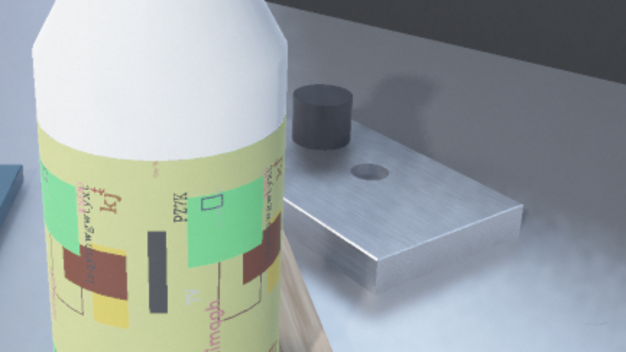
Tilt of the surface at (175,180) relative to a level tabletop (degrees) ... 90
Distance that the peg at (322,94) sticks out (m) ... 0.02
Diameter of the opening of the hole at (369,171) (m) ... 0.02
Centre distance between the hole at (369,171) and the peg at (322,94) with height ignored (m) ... 0.04
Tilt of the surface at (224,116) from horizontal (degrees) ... 90
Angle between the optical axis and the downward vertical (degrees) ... 64
